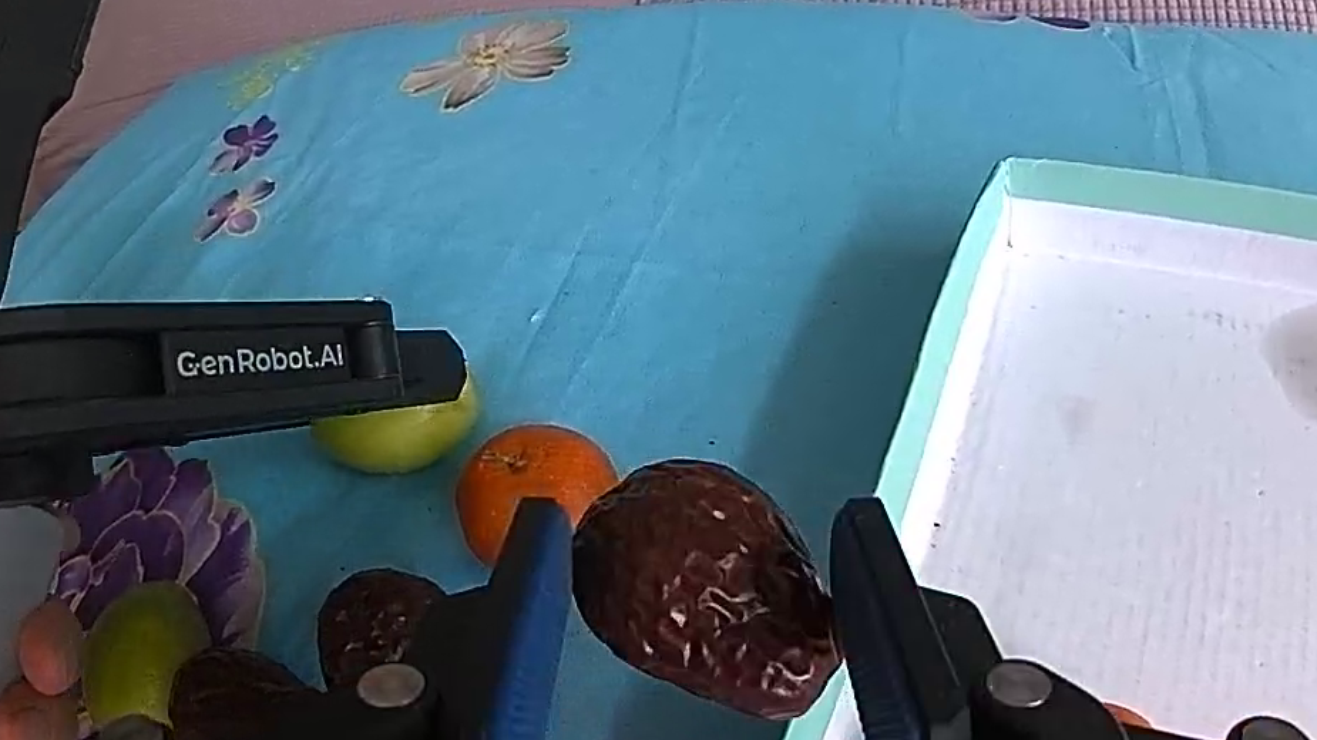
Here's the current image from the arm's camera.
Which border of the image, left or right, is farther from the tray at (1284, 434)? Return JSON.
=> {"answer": "left"}
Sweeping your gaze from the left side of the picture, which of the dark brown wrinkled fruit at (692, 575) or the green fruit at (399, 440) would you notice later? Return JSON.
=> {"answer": "the dark brown wrinkled fruit"}
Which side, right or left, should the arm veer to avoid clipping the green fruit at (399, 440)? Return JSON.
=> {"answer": "right"}
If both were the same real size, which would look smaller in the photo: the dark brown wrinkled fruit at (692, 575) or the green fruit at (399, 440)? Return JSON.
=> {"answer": "the green fruit"}
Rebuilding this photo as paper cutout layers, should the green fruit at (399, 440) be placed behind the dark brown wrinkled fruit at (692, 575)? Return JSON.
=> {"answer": "yes"}
